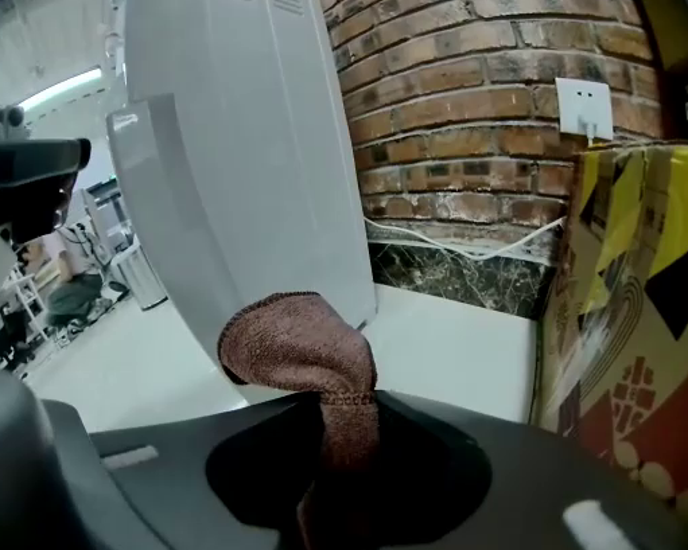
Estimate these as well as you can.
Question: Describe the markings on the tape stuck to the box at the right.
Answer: Yellow and black warning stripes

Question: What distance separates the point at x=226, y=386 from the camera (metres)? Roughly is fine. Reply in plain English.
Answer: Along the camera's viewing axis, the point at x=226, y=386 is 0.33 m out.

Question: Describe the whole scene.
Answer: A dark gripper holds a folded brown cloth in front of a tall pale grey cabinet-like unit. Behind it are a brick wall with a white socket and a cable, and a printed box with striped tape stands on the right. On the left, the room opens out to a pale floor where a person is low down among some equipment.

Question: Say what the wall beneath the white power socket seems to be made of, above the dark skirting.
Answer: Reddish-brown bricks with mortar

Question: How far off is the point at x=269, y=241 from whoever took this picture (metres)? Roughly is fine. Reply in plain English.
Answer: The camera depth at the point at x=269, y=241 is 0.22 m.

